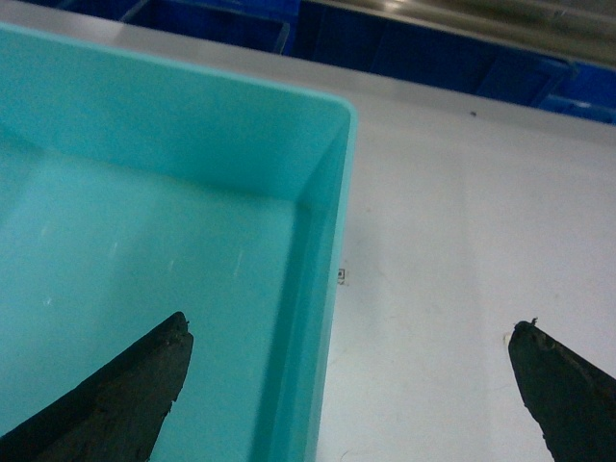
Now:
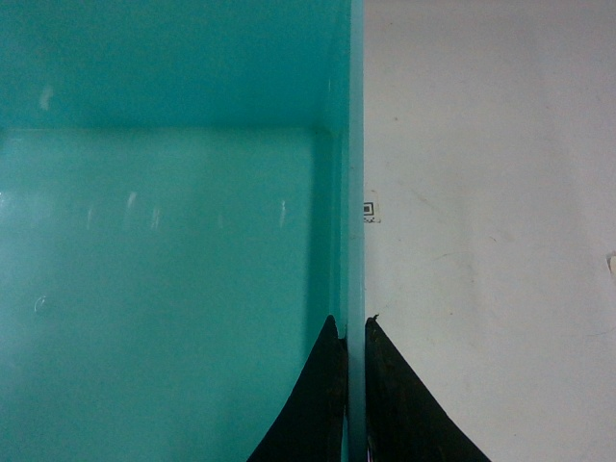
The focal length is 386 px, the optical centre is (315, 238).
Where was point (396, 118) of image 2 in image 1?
[369, 210]
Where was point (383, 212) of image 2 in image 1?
[351, 278]
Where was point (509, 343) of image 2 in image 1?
[430, 388]
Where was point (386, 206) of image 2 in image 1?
[354, 274]
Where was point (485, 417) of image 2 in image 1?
[406, 441]
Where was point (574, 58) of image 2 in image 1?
[495, 191]
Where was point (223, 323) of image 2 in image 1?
[219, 344]
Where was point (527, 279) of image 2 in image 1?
[447, 344]
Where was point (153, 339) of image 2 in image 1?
hidden
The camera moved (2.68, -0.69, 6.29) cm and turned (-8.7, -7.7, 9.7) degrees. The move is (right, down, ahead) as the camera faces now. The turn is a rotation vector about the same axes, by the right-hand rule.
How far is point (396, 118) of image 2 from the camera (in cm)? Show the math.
Same point in image 1: (369, 210)
Lens distortion: small
Without the rotation = (369, 210) rotated by (8.7, 7.7, -9.7) degrees = (414, 135)
Disparity in x = 414 - 396 = 18 px
Pixels from centre = 414 - 315 = 99 px
Depth = (focal length * move right - pixels from centre * move ahead) / disparity = (386 * 2.68 - 99 * 6.29) / 18 = (1034.48 - 622.71) / 18 = 411.77 / 18 = 22.9 cm
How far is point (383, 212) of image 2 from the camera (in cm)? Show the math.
Same point in image 1: (351, 278)
Lens distortion: small
Without the rotation = (351, 278) rotated by (8.7, 7.7, -9.7) degrees = (405, 208)
Disparity in x = 405 - 383 = 22 px
Pixels from centre = 405 - 315 = 90 px
Depth = (focal length * move right - pixels from centre * move ahead) / disparity = (386 * 2.68 - 90 * 6.29) / 22 = (1034.48 - 566.1) / 22 = 468.38 / 22 = 21.3 cm
